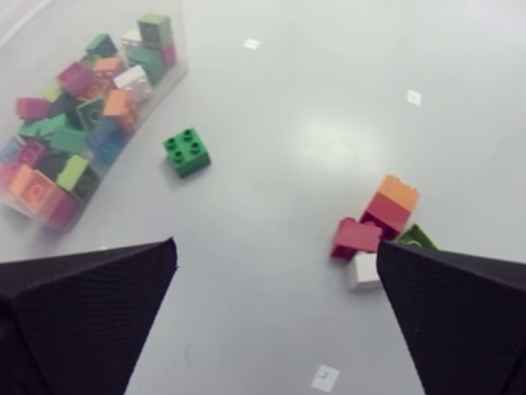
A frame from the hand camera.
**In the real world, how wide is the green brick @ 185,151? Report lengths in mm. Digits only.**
32

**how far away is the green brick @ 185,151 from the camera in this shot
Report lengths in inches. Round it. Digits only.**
11

